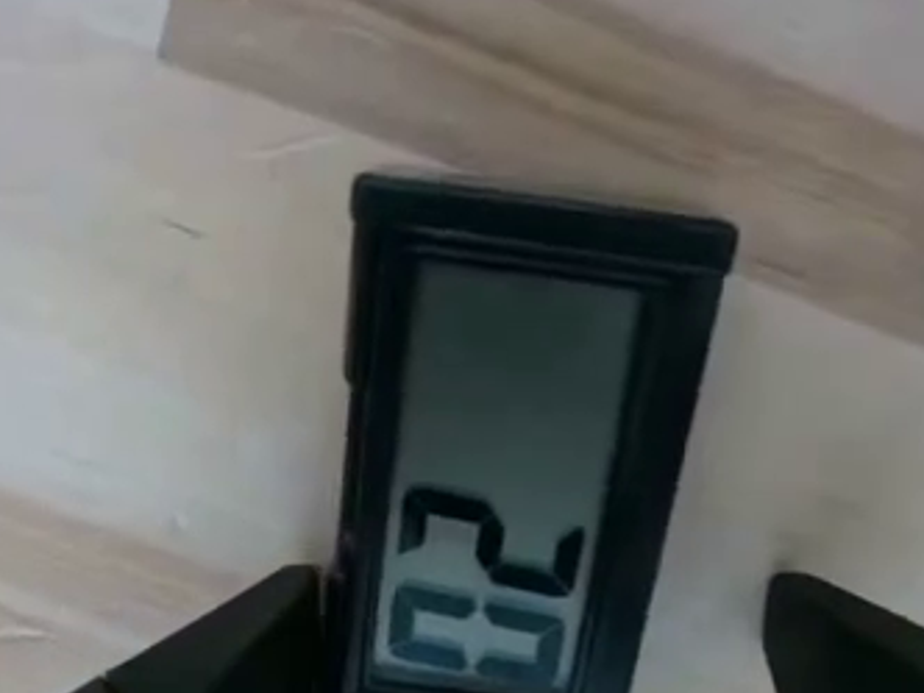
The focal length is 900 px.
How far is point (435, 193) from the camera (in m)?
0.086
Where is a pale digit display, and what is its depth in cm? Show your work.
Position in the image: (527, 477)
Opposite edges: (345, 457), (671, 502)
Size in pixels = √((671 - 345)² + (502 - 457)²) = 329 px
Real size ≈ 3.5 cm
Depth = focal length × real size / size in pixels = 900 × 3.5 / 329 = 9.6 cm
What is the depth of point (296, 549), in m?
0.112
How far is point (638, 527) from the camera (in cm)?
9.8
